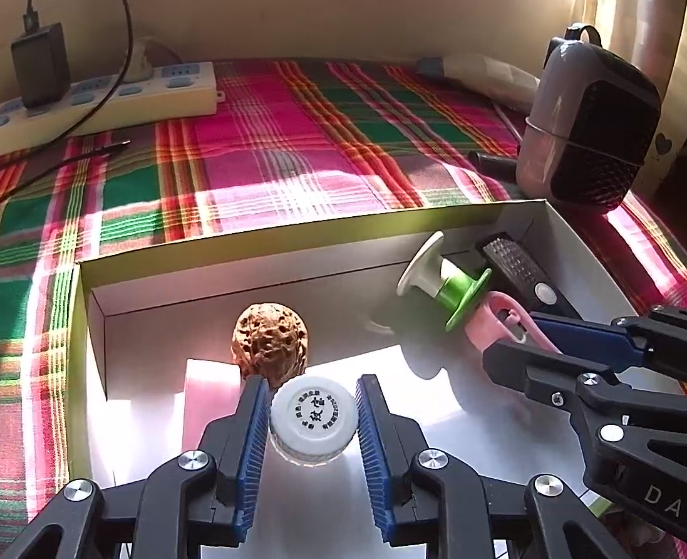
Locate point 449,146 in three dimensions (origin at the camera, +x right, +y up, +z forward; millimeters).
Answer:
(92, 113, 309)

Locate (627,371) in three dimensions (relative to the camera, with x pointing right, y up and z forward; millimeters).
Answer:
(151, -47, 159)

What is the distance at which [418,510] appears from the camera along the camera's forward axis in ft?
0.223

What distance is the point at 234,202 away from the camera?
8.15 inches

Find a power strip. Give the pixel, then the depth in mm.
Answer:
(80,109), 227 mm

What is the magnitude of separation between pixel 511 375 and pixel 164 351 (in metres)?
0.137

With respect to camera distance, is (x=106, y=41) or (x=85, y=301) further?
(x=106, y=41)

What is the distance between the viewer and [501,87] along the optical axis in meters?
0.390

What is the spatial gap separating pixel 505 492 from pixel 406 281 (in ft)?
0.331

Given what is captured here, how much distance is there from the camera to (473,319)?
15.9 cm

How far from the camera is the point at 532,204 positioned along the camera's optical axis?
202mm

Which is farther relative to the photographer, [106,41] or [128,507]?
[106,41]

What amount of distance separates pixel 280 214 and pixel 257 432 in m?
0.138

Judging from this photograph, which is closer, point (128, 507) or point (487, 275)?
point (128, 507)

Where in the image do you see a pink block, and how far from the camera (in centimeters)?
(208,407), 11.3 centimeters

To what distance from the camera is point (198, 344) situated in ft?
0.475

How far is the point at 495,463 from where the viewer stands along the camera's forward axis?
134 millimetres

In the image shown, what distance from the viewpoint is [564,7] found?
0.446 metres

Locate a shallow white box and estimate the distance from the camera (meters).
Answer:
(96, 294), 0.132 meters

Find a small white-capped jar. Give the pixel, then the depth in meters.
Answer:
(313, 417), 0.107 meters

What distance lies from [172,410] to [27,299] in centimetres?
10.0

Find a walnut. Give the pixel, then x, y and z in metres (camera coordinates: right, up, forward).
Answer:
[271, 341], at (-0.023, -0.020, 0.123)
